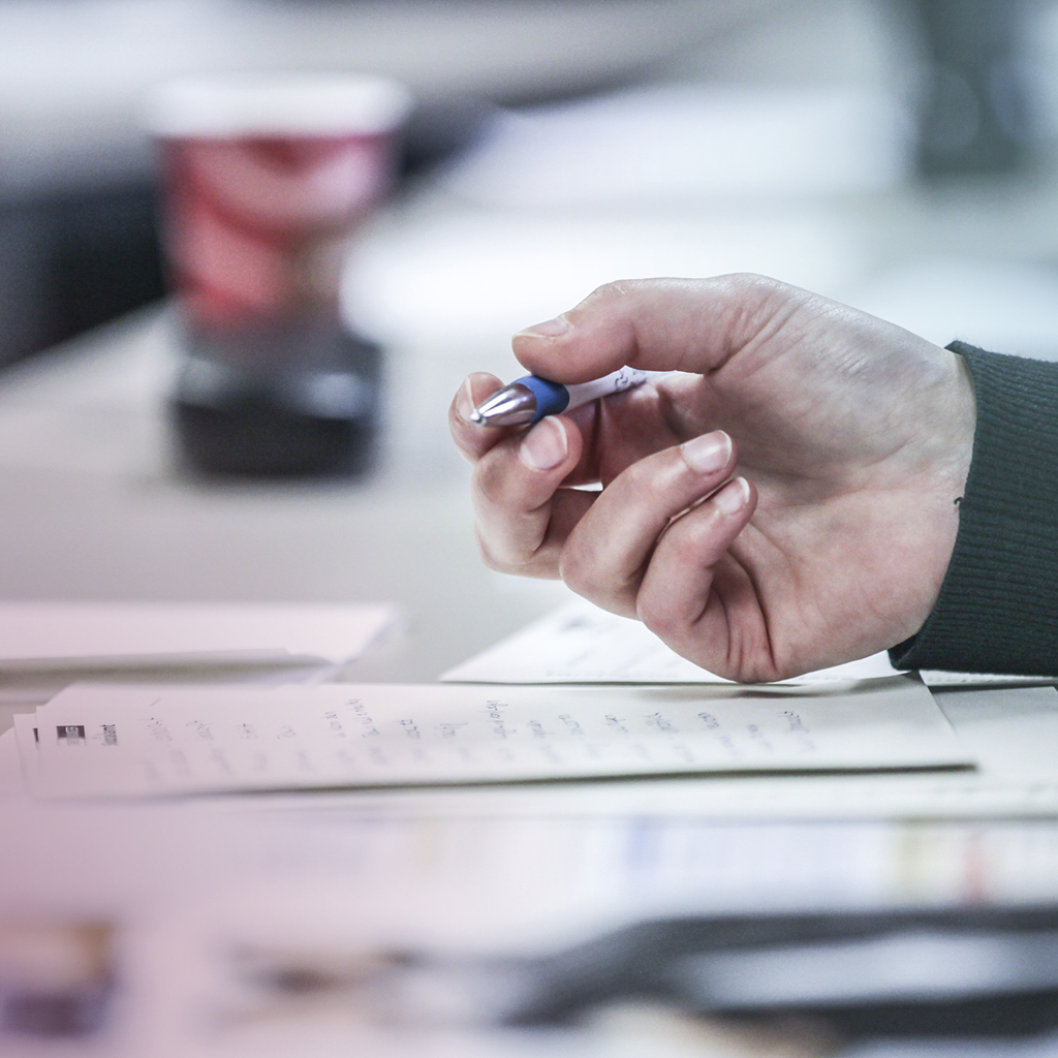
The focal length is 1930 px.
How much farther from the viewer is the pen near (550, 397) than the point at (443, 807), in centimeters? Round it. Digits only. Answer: 6
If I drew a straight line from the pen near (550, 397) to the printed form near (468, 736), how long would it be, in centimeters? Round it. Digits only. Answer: 8
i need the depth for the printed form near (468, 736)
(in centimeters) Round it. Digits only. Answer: 40
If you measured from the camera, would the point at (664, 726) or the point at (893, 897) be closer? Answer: point at (893, 897)
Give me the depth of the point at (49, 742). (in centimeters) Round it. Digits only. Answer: 40
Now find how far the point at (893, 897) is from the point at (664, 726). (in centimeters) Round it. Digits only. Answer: 7
